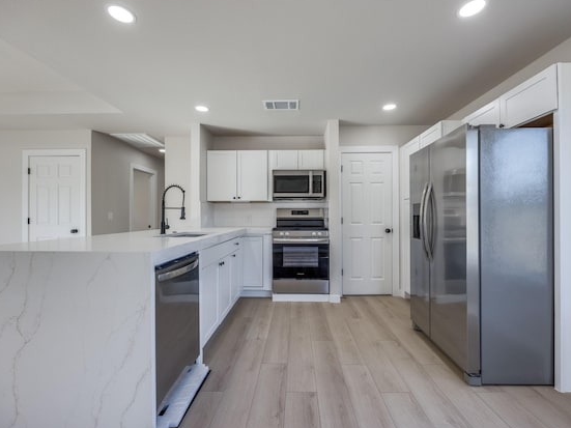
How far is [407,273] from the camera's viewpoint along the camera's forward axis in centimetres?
359

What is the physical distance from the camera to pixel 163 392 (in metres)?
1.41

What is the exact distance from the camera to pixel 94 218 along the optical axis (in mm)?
4159

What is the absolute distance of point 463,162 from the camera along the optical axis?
1.76 m

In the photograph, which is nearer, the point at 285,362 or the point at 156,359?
the point at 156,359

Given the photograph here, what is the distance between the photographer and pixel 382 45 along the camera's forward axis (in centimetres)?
194

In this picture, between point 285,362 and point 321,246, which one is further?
point 321,246

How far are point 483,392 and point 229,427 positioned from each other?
5.12 feet

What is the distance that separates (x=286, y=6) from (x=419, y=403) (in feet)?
8.09

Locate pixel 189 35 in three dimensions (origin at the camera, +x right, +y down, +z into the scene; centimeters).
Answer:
(-65, -122, 187)

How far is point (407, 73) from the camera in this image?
2.34m

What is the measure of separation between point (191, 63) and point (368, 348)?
2.76m

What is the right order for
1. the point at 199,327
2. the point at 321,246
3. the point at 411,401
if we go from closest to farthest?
the point at 411,401
the point at 199,327
the point at 321,246

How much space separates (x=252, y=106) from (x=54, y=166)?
3.22 meters

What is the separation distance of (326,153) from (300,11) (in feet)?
7.25

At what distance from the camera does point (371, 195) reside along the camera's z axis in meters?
3.82

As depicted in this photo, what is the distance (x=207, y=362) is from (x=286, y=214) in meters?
2.45

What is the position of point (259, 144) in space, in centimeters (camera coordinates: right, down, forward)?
(-40, -109, 427)

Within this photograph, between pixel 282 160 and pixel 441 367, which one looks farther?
pixel 282 160

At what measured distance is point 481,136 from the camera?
174cm

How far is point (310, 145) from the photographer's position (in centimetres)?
426

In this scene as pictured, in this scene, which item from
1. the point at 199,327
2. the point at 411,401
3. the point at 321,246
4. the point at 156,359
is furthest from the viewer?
the point at 321,246

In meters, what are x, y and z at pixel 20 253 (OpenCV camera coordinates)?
(-1.23, 0.18, 1.30)
